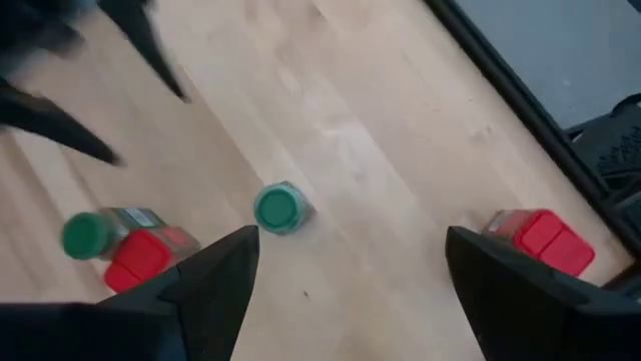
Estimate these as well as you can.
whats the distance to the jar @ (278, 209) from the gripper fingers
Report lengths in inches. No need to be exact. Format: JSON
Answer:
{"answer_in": 7}
